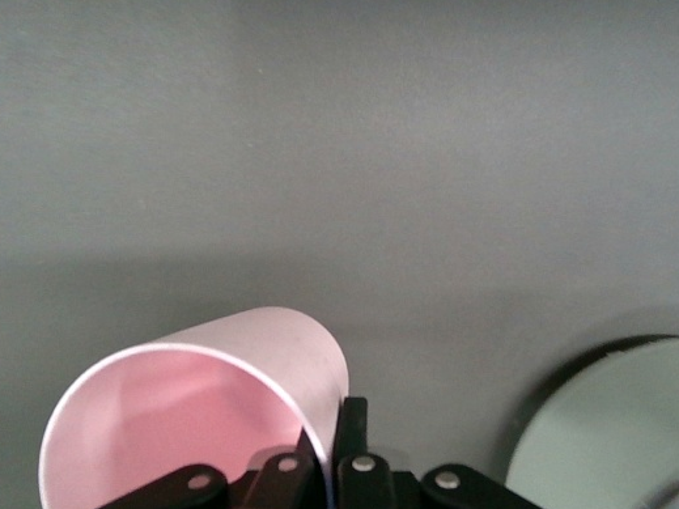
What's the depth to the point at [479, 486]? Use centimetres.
around 10.8cm
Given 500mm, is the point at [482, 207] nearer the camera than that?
yes
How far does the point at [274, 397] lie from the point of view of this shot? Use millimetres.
around 212mm
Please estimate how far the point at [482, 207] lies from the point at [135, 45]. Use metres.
around 0.247m
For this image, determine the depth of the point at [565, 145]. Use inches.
around 13.1in
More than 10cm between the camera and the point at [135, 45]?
yes
